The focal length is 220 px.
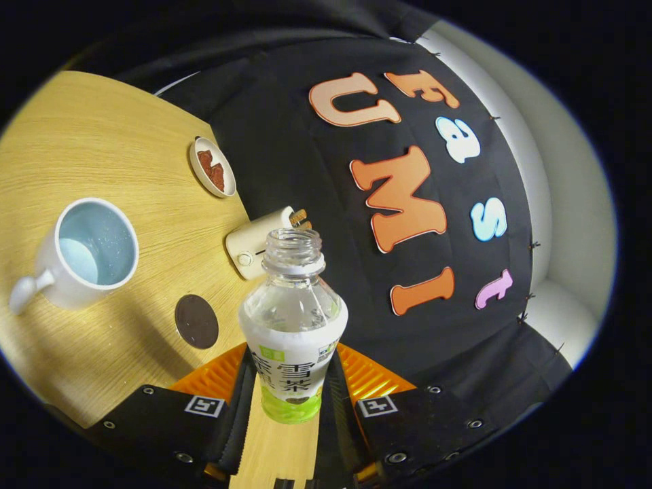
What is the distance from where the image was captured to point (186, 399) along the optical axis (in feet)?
0.182

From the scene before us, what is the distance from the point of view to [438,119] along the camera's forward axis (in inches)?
28.37

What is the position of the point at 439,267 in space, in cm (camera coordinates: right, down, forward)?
(46.5, 10.2, 81.7)

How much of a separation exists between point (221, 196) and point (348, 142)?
0.486m

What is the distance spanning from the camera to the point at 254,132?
697 millimetres

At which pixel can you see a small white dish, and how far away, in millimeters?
(212,166), 578 millimeters

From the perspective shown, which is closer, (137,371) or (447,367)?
(137,371)

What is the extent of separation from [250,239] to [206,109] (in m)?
0.749

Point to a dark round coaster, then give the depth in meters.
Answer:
(196,321), 0.274 meters

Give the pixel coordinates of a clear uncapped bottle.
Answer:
(292, 319)

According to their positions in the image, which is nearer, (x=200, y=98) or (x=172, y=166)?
(x=172, y=166)

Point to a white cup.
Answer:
[84, 255]

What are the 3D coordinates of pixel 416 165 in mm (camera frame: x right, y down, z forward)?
(346, -335, 735)

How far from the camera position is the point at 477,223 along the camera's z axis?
2.626 feet

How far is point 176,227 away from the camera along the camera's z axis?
1.120 feet

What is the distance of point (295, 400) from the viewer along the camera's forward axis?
121mm

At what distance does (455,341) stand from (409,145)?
1048 millimetres

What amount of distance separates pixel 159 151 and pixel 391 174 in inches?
28.08

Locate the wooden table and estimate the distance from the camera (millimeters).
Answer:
(125, 156), 245 millimeters

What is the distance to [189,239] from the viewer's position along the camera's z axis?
0.367 metres

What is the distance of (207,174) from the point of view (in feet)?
1.739

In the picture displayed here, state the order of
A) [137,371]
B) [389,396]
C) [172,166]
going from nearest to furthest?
[389,396], [137,371], [172,166]
